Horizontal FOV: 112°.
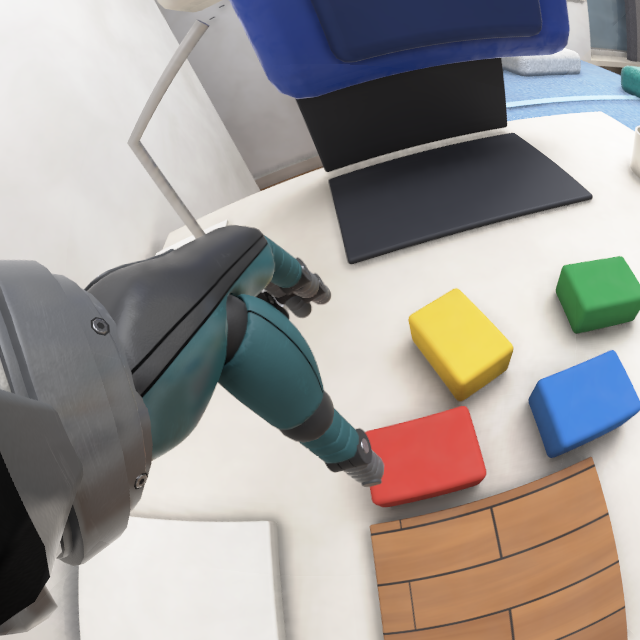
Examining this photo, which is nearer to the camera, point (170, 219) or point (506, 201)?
point (506, 201)

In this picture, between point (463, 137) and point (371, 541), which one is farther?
point (463, 137)

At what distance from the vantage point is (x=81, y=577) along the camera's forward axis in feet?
0.911

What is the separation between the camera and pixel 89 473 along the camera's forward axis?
0.035 m

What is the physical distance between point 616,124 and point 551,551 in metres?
0.977

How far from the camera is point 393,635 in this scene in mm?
180

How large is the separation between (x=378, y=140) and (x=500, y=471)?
0.634m

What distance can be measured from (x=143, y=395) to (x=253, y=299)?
47 millimetres

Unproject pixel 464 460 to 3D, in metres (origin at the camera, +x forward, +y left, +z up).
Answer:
(0.233, -0.119, -0.116)

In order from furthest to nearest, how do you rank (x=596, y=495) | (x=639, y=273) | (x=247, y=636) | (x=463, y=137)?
(x=463, y=137), (x=639, y=273), (x=247, y=636), (x=596, y=495)

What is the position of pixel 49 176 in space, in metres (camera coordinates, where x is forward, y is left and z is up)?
(0.457, 0.552, 0.293)

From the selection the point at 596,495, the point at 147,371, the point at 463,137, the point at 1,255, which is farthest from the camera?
the point at 463,137

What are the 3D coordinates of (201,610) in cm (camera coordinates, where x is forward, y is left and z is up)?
(23.2, 12.6, -30.8)

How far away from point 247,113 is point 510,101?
1759 mm

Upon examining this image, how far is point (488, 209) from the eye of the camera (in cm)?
44.2

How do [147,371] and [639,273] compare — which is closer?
[147,371]

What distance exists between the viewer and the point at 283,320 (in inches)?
3.86

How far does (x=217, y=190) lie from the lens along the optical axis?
130.0 cm

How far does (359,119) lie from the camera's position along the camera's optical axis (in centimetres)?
57.1

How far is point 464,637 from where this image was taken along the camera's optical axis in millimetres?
159

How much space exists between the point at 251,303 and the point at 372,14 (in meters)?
0.479

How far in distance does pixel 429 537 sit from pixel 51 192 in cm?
81.0

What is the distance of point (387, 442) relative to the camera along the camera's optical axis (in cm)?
26.7
